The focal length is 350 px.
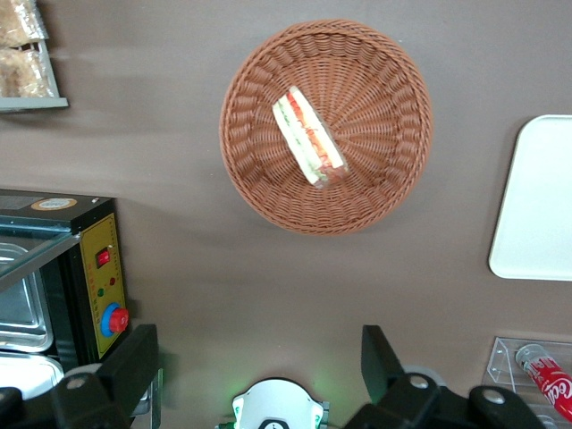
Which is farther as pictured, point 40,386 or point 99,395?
point 40,386

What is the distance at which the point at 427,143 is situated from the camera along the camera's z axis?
46.8 centimetres

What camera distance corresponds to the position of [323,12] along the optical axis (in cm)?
47.7

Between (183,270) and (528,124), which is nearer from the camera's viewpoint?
(528,124)

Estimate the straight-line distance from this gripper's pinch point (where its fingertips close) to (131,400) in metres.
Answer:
0.061

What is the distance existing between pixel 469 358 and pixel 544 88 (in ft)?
1.578

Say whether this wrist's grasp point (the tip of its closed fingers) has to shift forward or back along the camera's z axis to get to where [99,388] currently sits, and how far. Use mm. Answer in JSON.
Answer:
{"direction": "back", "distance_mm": 59}

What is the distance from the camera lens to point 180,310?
0.667 m

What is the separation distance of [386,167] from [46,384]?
2.177ft

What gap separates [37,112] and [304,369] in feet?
2.162

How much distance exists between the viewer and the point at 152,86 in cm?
52.7

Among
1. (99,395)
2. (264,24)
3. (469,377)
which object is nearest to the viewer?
(99,395)

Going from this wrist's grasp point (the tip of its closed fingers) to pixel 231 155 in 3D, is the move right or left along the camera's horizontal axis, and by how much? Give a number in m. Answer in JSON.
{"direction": "left", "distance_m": 0.069}

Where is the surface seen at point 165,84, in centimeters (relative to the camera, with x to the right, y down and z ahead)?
(-18.7, -20.5, 52.5)

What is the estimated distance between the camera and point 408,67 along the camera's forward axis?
439 mm

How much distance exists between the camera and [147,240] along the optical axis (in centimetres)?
62.0

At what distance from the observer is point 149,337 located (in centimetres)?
14.1

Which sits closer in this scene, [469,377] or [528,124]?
[528,124]

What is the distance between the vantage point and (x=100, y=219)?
555 mm

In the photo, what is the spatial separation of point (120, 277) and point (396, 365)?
616 millimetres

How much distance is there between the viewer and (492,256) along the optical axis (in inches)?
22.58

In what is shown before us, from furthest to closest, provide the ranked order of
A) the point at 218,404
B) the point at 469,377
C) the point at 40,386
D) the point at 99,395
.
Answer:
the point at 218,404 > the point at 469,377 > the point at 40,386 > the point at 99,395

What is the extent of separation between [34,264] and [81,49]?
325mm

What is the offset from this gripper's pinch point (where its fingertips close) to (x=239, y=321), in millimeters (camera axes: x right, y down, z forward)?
(-81, 144, 502)

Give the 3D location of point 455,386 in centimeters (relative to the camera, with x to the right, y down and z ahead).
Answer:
(33.0, 33.1, 68.1)

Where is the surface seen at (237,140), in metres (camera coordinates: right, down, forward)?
(-0.075, -0.115, 0.506)

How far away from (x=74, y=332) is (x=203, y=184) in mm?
303
